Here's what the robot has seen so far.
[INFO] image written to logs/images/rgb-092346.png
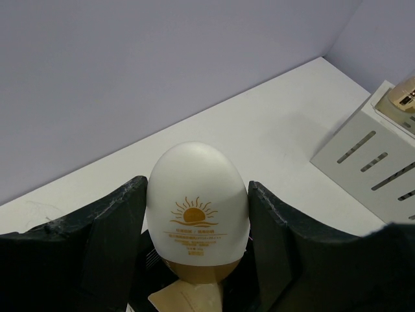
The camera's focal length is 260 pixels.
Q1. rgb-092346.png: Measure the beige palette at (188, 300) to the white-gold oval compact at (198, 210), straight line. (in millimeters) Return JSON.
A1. {"estimate_mm": 60}

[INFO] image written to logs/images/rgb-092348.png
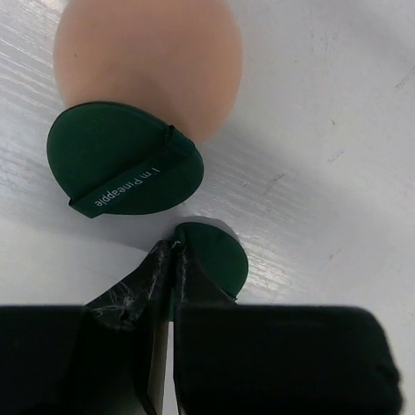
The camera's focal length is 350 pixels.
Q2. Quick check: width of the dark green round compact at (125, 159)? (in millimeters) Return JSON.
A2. {"estimate_mm": 50}

